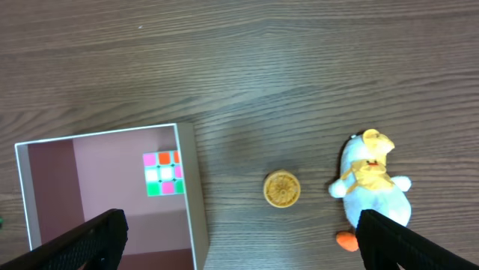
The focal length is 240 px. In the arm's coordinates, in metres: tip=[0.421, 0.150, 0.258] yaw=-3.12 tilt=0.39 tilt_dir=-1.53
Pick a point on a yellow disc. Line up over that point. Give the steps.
Yellow disc: pixel (281, 190)
Going straight down, the gripper lands at: (239, 150)
Gap right in the image ~ 0.058 m
Gap up in the image ~ -0.052 m
Image right, in the arm's axes = (cos(yaw), sin(yaw)) = (cos(-3.12), sin(-3.12)) = (-1.000, -0.022)
Image up, in the arm's axes = (-sin(yaw), cos(yaw)) = (0.022, -1.000)
Move = gap right * image right + gap up * image up = 0.058 * (-1.000, -0.022) + (-0.052) * (0.022, -1.000) = (-0.059, 0.051) m
Goal = tip + move = (0.421, 0.150) + (-0.059, 0.051) = (0.362, 0.201) m
Distance to move = sqrt((-0.059)**2 + 0.051**2) = 0.078 m
Lined up before moving (within 0.02 m)? 0.078 >= 0.02, so no
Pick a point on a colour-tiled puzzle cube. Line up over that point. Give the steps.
Colour-tiled puzzle cube: pixel (162, 162)
Going straight down, the gripper lands at: (239, 150)
Gap right in the image ~ -0.098 m
Gap up in the image ~ -0.010 m
Image right, in the arm's axes = (cos(yaw), sin(yaw)) = (cos(-3.12), sin(-3.12)) = (-1.000, -0.022)
Image up, in the arm's axes = (-sin(yaw), cos(yaw)) = (0.022, -1.000)
Move = gap right * image right + gap up * image up = -0.098 * (-1.000, -0.022) + (-0.010) * (0.022, -1.000) = (0.098, 0.012) m
Goal = tip + move = (0.421, 0.150) + (0.098, 0.012) = (0.519, 0.162) m
Distance to move = sqrt(0.098**2 + 0.012**2) = 0.099 m
Lined up before moving (within 0.02 m)? 0.099 >= 0.02, so no
